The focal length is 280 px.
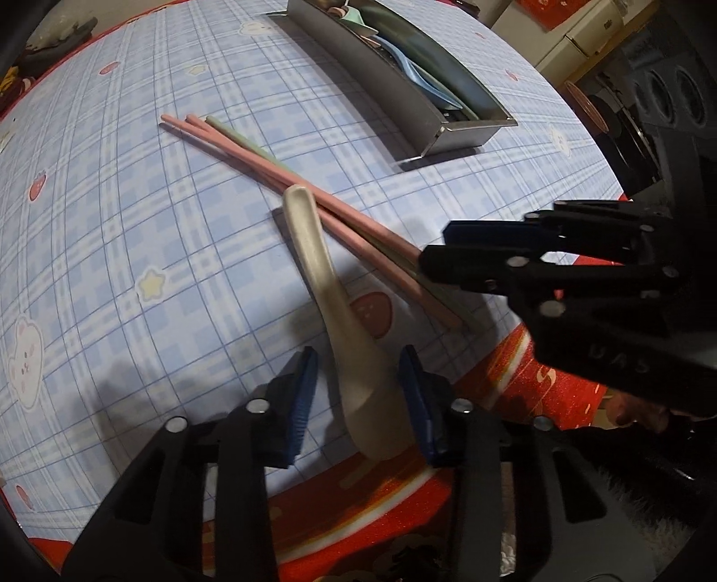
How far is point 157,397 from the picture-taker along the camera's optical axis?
102 mm

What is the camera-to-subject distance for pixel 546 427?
0.204ft

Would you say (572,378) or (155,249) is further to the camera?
(572,378)

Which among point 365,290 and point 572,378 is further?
point 572,378

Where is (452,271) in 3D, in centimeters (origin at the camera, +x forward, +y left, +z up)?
(11.2, -4.0, 0.7)

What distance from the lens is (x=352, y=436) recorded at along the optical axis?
0.405 ft

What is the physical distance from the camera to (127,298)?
107mm

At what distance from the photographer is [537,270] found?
7.6 cm

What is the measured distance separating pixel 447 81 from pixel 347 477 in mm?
314

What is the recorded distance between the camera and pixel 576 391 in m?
0.177

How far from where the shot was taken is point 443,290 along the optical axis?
0.508ft

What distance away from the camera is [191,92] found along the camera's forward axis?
0.143 meters

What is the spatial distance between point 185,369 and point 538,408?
0.755ft

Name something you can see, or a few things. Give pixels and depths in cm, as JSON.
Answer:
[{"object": "counter", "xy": [134, 201], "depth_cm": 11.8}, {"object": "beige soup spoon", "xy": [340, 313], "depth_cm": 13.3}, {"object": "steel utensil tray", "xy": [395, 103], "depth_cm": 16.6}]

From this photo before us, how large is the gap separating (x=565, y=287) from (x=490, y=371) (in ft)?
0.342

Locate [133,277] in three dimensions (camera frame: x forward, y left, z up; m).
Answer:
(0.111, 0.119, 0.005)

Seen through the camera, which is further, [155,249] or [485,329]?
[485,329]

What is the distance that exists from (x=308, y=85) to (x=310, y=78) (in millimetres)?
11
